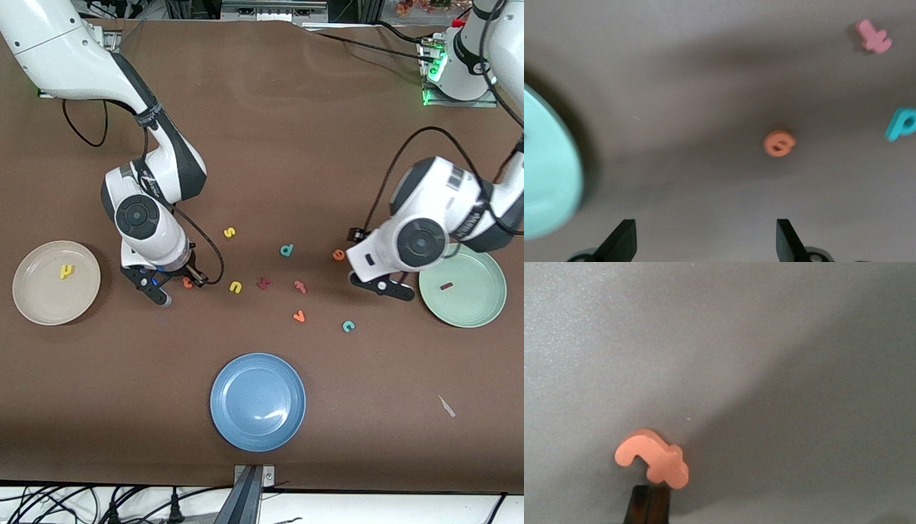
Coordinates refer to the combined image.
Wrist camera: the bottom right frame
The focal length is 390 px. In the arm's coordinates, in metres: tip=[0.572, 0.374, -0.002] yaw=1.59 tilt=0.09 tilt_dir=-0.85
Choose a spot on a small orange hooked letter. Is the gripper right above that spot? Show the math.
Small orange hooked letter: at (652, 460)
Where the gripper would land: (654, 506)
Gap right in the picture: about 0.000 m
Gap up in the picture: about 0.024 m
Picture right, in the arm's axes = (cos(yaw), sin(yaw)) = (cos(1.59), sin(1.59)) = (-0.019, 1.000)
Picture up, in the arm's axes = (-sin(yaw), cos(yaw)) = (-1.000, -0.019)
Move = gap right * picture right + gap up * picture up = 0.000 * (-0.019, 1.000) + 0.024 * (-1.000, -0.019) = (-0.024, 0.000) m
Goal = tip + move = (0.572, 0.374) + (-0.024, 0.000) = (0.548, 0.374) m
Distance to move = sqrt((-0.024)^2 + 0.000^2) = 0.024 m
Lined up (within 0.02 m)? 0.024 >= 0.02, so no
